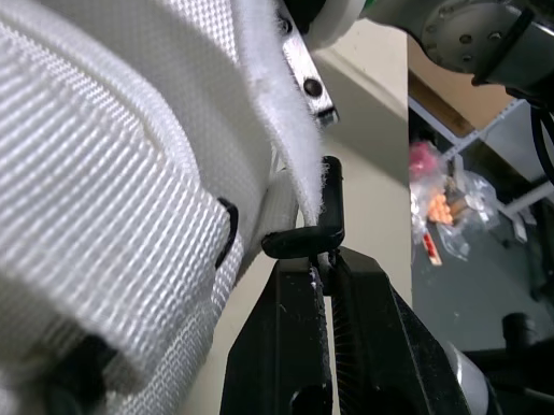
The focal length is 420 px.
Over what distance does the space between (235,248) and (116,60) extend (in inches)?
1.50

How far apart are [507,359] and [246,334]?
0.565 m

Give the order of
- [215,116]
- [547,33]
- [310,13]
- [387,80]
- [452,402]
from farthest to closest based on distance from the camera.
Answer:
[387,80], [547,33], [310,13], [215,116], [452,402]

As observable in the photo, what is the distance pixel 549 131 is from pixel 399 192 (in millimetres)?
109

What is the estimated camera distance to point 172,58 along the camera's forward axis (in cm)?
7.5

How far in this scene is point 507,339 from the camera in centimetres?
53.7

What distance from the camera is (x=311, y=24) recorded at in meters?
0.128

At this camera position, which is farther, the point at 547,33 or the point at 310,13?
the point at 547,33

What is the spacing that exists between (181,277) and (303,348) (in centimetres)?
2.1

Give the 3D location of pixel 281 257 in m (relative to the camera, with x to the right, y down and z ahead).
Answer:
(0.001, 0.010, 0.085)

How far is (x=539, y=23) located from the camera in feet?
0.578

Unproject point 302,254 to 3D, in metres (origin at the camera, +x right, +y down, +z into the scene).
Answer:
(0.005, 0.009, 0.085)

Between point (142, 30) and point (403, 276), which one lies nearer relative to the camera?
point (142, 30)

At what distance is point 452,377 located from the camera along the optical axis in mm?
61

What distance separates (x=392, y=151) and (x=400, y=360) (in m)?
0.204

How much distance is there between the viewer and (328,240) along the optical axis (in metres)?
0.083

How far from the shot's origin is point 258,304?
0.072 m

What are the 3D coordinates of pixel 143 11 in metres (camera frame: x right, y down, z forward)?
(-0.022, -0.033, 0.072)

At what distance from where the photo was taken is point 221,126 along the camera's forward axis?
0.265 feet

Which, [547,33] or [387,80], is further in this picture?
[387,80]

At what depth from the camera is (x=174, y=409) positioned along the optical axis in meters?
0.075

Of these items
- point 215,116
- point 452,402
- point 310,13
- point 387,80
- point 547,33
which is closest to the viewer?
point 452,402

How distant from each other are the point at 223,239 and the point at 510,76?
0.193 m
